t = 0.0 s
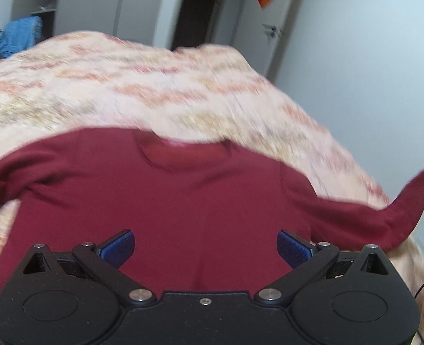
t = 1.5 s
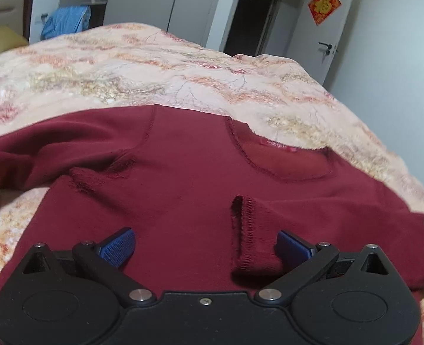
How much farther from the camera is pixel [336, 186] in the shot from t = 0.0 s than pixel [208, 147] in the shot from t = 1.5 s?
0.167 m

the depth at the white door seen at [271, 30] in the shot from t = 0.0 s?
1.818 m

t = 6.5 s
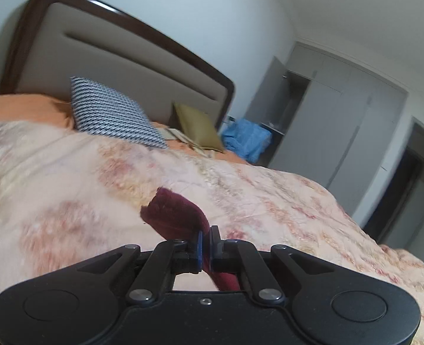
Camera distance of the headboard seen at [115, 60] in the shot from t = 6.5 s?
1.023 m

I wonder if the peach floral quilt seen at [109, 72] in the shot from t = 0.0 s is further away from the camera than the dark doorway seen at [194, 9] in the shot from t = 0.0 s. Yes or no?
no

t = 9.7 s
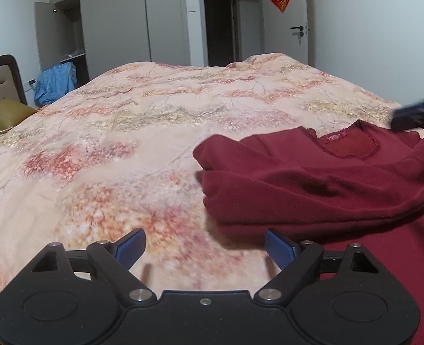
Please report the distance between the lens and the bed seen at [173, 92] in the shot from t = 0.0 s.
0.604 m

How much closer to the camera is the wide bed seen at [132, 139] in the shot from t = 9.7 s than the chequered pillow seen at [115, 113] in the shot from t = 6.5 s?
0.439 m

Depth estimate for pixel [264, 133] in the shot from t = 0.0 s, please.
0.513 m

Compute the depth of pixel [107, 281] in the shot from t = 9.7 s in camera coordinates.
0.067 m

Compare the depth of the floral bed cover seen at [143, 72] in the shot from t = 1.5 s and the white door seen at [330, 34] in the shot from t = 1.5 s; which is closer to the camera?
the floral bed cover

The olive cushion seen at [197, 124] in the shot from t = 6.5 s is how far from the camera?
1.520 m

